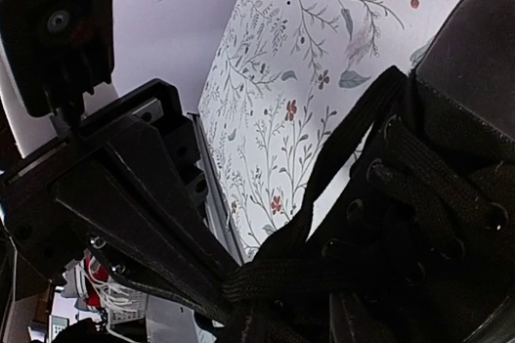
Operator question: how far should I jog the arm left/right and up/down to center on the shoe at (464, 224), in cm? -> 4.6cm to the right and 2.7cm up.
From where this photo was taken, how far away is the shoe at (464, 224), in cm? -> Looks like 8.1cm.
